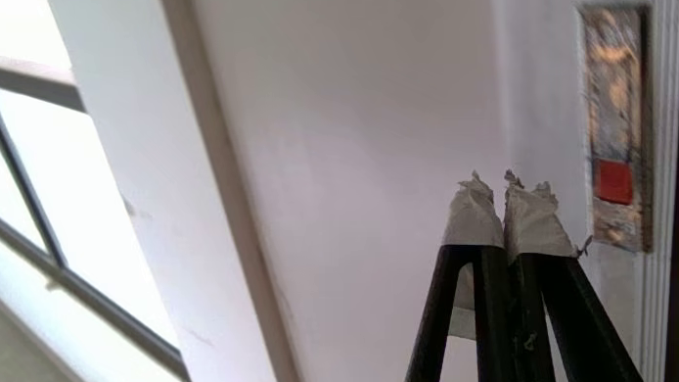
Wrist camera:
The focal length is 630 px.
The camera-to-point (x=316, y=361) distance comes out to 38.4in.
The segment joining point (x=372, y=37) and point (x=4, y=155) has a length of 77.3in.
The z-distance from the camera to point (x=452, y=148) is 22.2in.
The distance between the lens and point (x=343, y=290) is 32.3in.
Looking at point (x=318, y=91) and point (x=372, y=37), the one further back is point (x=318, y=91).
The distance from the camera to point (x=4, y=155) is 87.8in.
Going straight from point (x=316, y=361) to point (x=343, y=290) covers 8.2in.
